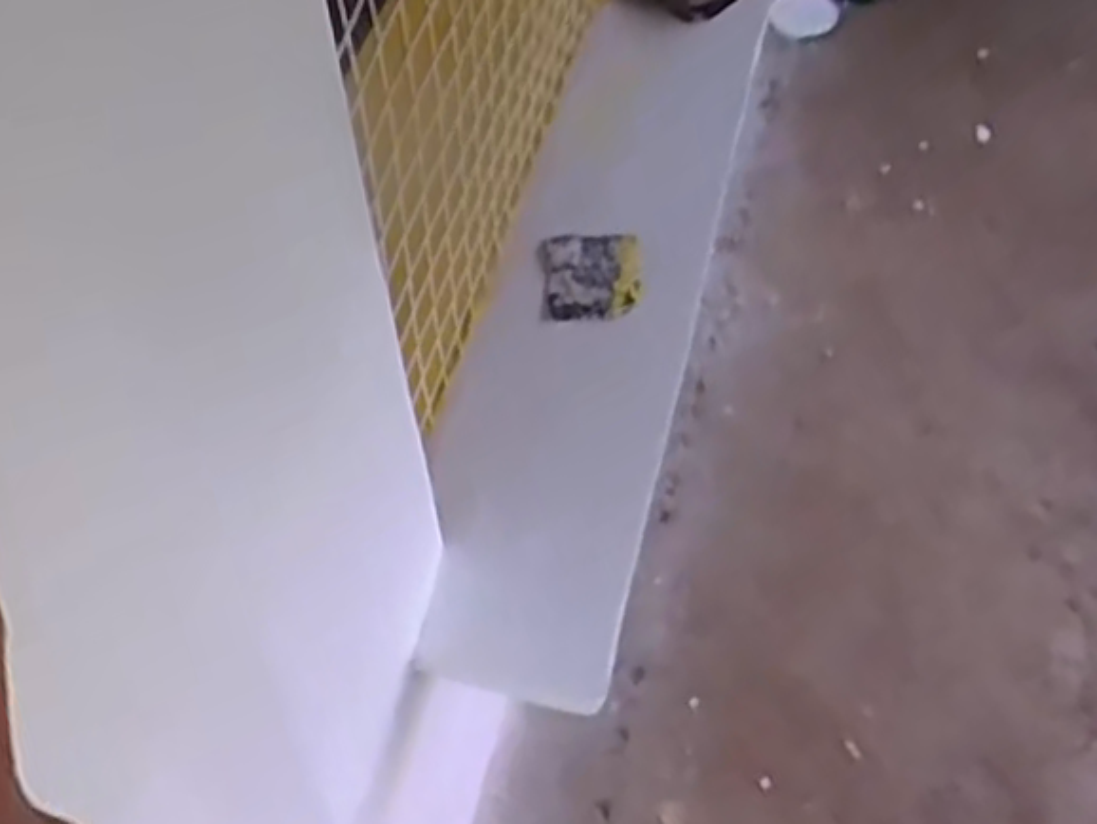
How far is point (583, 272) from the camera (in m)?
1.454
